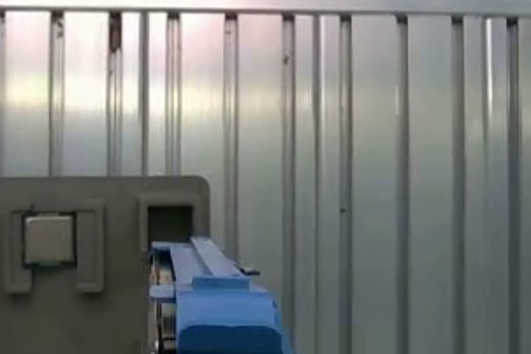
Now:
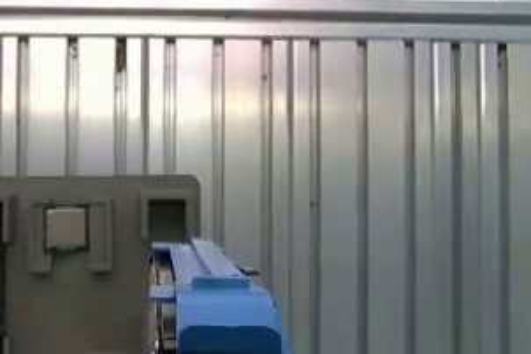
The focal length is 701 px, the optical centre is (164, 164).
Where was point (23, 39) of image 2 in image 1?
out of view
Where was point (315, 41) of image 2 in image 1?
[346, 16]
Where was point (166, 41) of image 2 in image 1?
[168, 16]
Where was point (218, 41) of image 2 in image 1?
[231, 16]
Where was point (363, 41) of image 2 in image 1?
[403, 17]
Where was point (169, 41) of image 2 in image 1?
[172, 16]
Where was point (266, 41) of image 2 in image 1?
[287, 16]
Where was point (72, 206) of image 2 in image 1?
[57, 214]
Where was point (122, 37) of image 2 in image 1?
[116, 12]
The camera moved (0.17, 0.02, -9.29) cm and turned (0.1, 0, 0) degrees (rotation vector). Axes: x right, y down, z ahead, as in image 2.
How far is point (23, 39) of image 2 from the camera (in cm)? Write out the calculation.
Match in image 1: out of view, so can't triangulate
Estimated depth ~ 57.2 cm
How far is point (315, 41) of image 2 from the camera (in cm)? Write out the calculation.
Match in image 1: (346, 16)
Lens distortion: small
Without the rotation = (346, 16) rotated by (-0.1, 0, 0) degrees = (346, 17)
Parallax in x = 346 - 315 = 31 px
Pixels from centre = 346 - 164 = 182 px
Depth = (focal length * move right - pixels from centre * move ahead) / parallax = (701 * 0.17 - 182 * (-9.29)) / 31 = (119.17 - (-1690.78)) / 31 = 1809.95 / 31 = 58.4 cm
